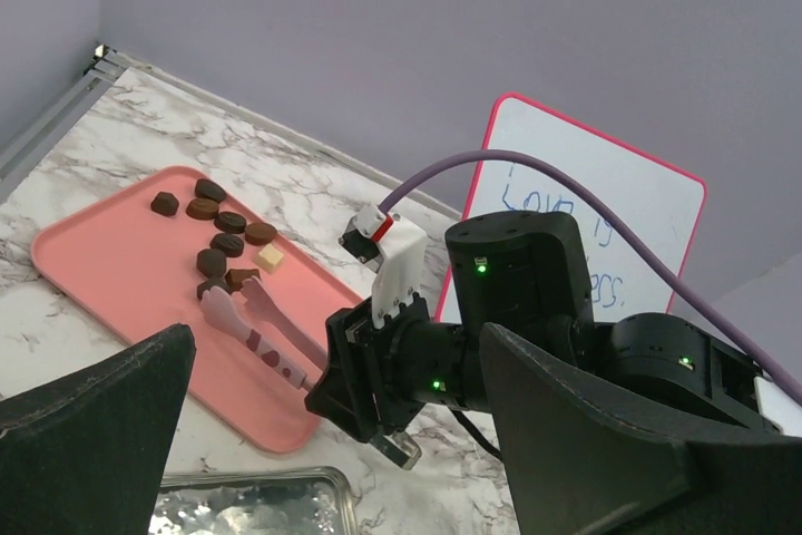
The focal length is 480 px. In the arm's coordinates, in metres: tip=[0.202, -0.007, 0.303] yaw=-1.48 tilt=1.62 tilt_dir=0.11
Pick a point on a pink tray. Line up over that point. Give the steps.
Pink tray: at (116, 253)
Going straight down, the gripper lands: below the picture
Gap right in the picture ≈ -0.108 m
Gap up in the picture ≈ 0.247 m
Picture right, in the arm's axes = (cos(yaw), sin(yaw)) = (cos(-1.48), sin(-1.48)) = (0.091, -0.996)
Picture up, in the arm's axes = (-sin(yaw), cos(yaw)) = (0.996, 0.091)
Move = gap right * picture right + gap up * picture up = -0.108 * (0.091, -0.996) + 0.247 * (0.996, 0.091) = (0.236, 0.130) m
Goal = tip + move = (0.202, -0.007) + (0.236, 0.130) = (0.438, 0.123) m
Length of the move = sqrt(0.236^2 + 0.130^2) = 0.269 m
Lined up before the move (within 0.02 m)? 0.269 >= 0.02, so no
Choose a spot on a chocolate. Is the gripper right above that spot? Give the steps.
Chocolate: at (224, 242)
Going straight down, the gripper lands: below the picture
Gap right in the picture ≈ -0.013 m
Gap up in the picture ≈ 0.294 m
Picture right, in the arm's axes = (cos(yaw), sin(yaw)) = (cos(-1.48), sin(-1.48)) = (0.091, -0.996)
Picture up, in the arm's axes = (-sin(yaw), cos(yaw)) = (0.996, 0.091)
Move = gap right * picture right + gap up * picture up = -0.013 * (0.091, -0.996) + 0.294 * (0.996, 0.091) = (0.292, 0.040) m
Goal = tip + move = (0.202, -0.007) + (0.292, 0.040) = (0.494, 0.033) m
Length of the move = sqrt(0.292^2 + 0.040^2) = 0.295 m
Lined up (within 0.02 m)? 0.295 >= 0.02, so no
